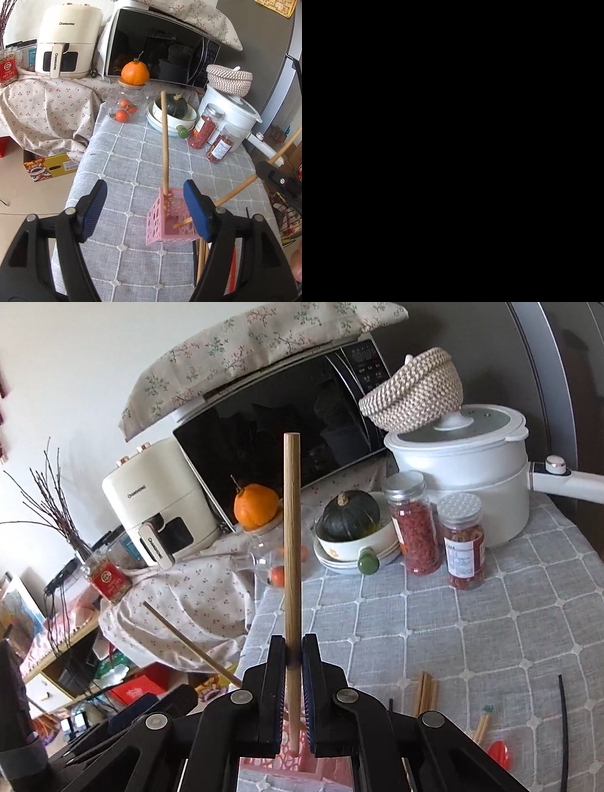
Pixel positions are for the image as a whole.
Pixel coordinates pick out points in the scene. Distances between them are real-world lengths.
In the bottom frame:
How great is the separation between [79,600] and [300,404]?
3.008 ft

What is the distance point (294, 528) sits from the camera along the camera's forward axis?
4.43 inches

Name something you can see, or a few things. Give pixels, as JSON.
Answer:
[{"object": "black cable", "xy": [566, 741]}, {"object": "red utensil", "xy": [501, 753]}]

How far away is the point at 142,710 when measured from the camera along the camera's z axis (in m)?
0.169

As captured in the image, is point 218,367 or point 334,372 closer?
point 218,367

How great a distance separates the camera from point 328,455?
548 mm

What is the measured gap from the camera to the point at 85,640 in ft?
2.467

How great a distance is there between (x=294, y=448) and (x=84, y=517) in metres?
1.006

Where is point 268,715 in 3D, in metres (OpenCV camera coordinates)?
(-0.009, 0.048, 0.067)

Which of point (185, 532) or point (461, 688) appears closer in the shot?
point (461, 688)

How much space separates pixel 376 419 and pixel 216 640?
24.13 inches

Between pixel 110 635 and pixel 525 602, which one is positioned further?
pixel 110 635

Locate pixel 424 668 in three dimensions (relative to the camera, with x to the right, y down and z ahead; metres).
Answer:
(0.140, 0.135, 0.269)

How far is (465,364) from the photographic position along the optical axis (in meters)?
0.428

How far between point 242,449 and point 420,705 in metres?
0.501

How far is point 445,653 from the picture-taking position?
0.270 metres

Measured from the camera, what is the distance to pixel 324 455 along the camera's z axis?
546mm

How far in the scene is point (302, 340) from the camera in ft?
1.333
